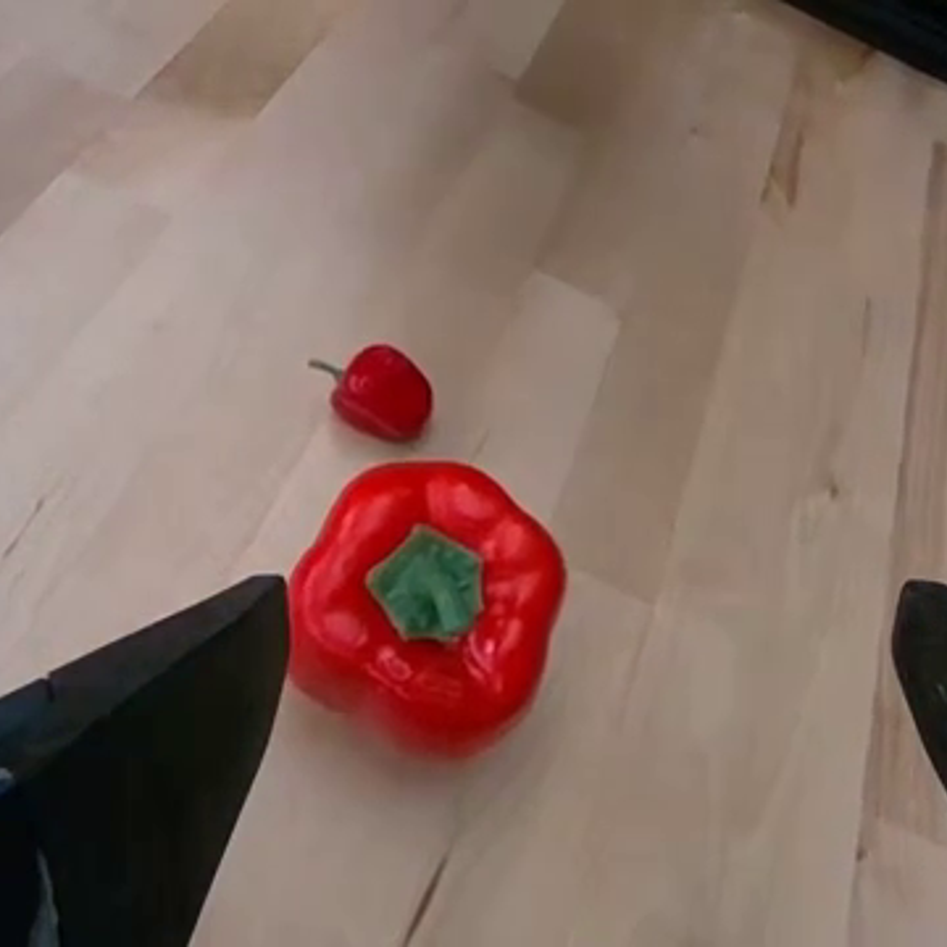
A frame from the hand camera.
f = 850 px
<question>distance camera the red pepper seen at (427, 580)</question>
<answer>Approximately 21.5 centimetres.</answer>
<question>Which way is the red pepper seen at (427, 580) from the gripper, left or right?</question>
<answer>Left.</answer>
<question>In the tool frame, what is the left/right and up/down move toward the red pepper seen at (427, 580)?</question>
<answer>Left 2.8 centimetres / down 4.1 centimetres.</answer>
